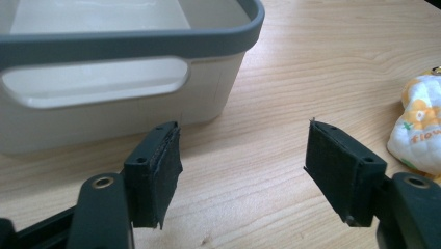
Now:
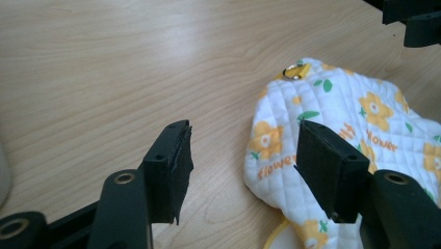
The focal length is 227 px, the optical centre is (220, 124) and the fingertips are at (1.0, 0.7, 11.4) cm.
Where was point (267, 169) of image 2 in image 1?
[424, 135]
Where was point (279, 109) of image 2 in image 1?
[435, 93]
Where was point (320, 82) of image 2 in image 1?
out of view
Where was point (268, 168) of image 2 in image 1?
[425, 134]
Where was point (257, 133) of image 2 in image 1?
[414, 107]
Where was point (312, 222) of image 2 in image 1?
out of view
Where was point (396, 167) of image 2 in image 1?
out of view
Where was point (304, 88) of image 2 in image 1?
out of view
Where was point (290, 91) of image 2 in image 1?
out of view
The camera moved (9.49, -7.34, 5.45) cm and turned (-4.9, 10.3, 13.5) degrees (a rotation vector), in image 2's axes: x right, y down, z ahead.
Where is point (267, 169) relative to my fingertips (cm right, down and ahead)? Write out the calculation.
Same point in image 1: (424, 135)
Lens distortion: small
Without the rotation = (424, 135) rotated by (4.9, -10.3, -13.5) degrees = (357, 78)
Disparity in y = 78 - 169 = -91 px
Pixels from centre = 78 - 124 = -46 px
Depth = (focal length * move down - pixels from centre * move ahead) / disparity = (227 * (-7.34) - (-46) * 5.45) / (-91) = (-1666.18 - (-250.7)) / (-91) = -1415.48 / (-91) = 15.6 cm
Right of the camera = (x - centre x) * depth / focal length = (267 - 220) * 15.6 / 227 = 3.2 cm
Down from the camera = (y - centre y) * depth / focal length = (169 - 124) * 15.6 / 227 = 3.1 cm
From the fingertips = (right, down, depth) - fingertips = (3.2, 3.1, 15.6) - (1.0, 0.7, 11.4) = (2.2, 2.4, 4.2) cm
Between the fingers? no
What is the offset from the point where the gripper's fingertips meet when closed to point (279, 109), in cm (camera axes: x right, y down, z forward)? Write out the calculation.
Same point in image 1: (435, 93)
Lens distortion: small
Without the rotation = (435, 93) rotated by (4.9, -10.3, -13.5) degrees = (359, 39)
Disparity in x = 359 - 279 = 80 px
Pixels from centre = 359 - 220 = 139 px
Depth = (focal length * move right - pixels from centre * move ahead) / disparity = (227 * 9.49 - 139 * 5.45) / 80 = (2154.23 - 757.55) / 80 = 1396.68 / 80 = 17.5 cm
Right of the camera = (x - centre x) * depth / focal length = (279 - 220) * 17.5 / 227 = 4.5 cm
Down from the camera = (y - centre y) * depth / focal length = (109 - 124) * 17.5 / 227 = -1.2 cm
From the fingertips = (right, down, depth) - fingertips = (4.5, -1.2, 17.5) - (1.0, 0.7, 11.4) = (3.5, -1.9, 6.1) cm
Between the fingers? no
